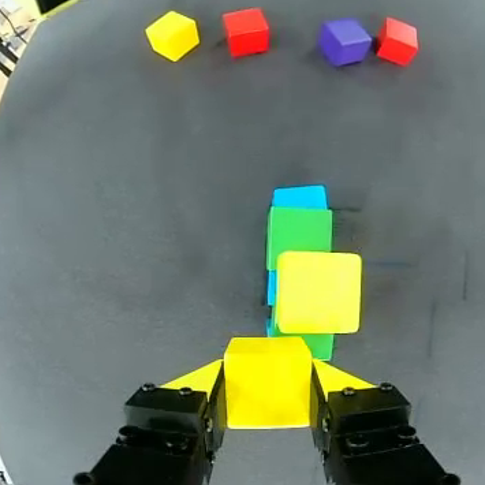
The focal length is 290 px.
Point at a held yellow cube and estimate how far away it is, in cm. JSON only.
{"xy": [267, 384], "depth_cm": 9.2}
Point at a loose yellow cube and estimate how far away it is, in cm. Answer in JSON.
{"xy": [171, 34], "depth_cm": 16.3}
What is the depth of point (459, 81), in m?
0.20
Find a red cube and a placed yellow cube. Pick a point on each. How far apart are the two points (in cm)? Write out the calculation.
Red cube: at (245, 33), depth ≈ 16.8 cm
Placed yellow cube: at (317, 291), depth ≈ 10.4 cm
Gap across the image ≈ 18.6 cm
Depth gap = 16.8 - 10.4 = 6.4 cm
Straight-line distance = √(gap across the image² + depth gap²) = √(18.6² + 6.4²) = 19.7 cm
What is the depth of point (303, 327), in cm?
10.4
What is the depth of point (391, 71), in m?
0.20
